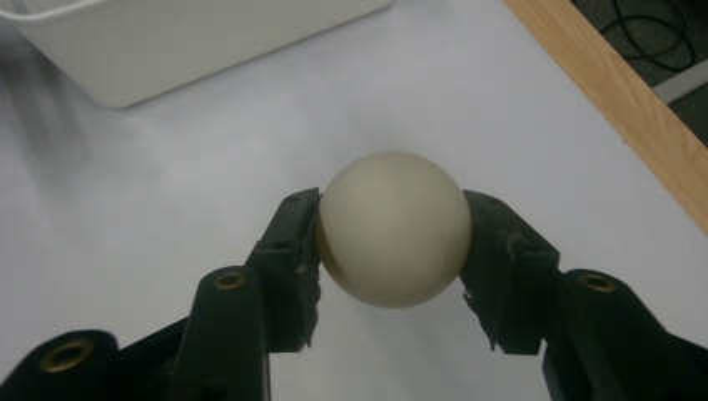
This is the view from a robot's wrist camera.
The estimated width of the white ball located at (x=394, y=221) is 3.8 cm.
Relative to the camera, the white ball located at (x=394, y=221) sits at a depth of 8.2 cm.
